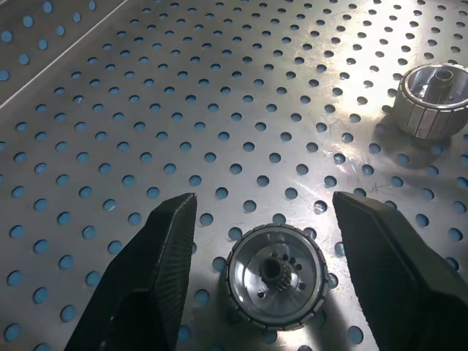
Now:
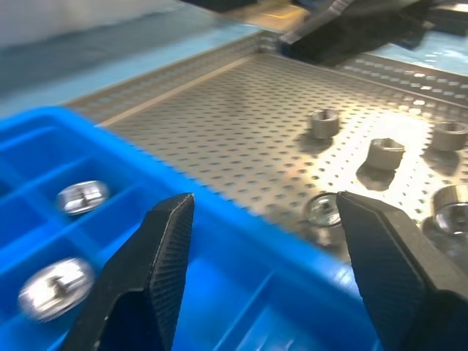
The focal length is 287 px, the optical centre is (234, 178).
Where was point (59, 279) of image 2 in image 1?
out of view
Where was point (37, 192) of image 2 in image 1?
out of view
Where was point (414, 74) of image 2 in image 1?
out of view
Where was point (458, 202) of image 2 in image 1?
out of view
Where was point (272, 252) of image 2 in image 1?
out of view
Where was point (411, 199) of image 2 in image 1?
out of view
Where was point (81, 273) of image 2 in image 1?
out of view
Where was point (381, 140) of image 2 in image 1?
out of view
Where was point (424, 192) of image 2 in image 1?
out of view
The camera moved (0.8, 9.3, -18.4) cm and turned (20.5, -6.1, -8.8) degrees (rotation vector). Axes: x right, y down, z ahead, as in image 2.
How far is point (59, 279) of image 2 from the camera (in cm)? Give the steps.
In image 1: out of view, so can't triangulate
Depth by eye: about 15.7 cm
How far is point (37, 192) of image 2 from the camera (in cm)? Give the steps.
In image 1: out of view, so can't triangulate
Depth by eye: about 20.3 cm
